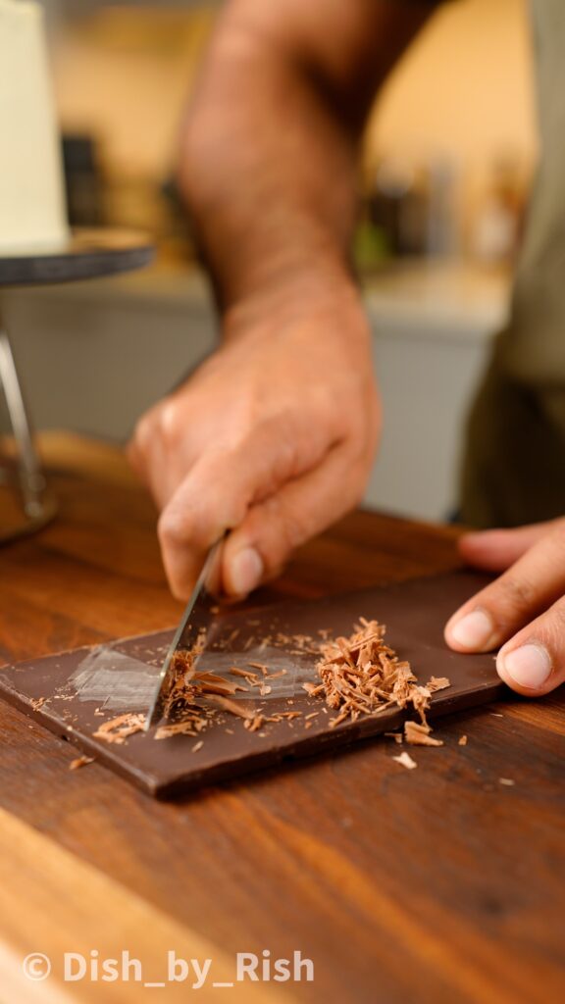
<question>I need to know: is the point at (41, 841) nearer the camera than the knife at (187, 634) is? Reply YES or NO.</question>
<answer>YES</answer>
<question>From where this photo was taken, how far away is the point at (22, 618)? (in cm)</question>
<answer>83.1</answer>
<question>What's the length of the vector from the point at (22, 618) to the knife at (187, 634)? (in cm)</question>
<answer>12.5</answer>
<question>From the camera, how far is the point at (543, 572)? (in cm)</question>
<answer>77.8</answer>
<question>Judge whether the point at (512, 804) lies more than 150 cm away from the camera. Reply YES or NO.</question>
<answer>NO</answer>
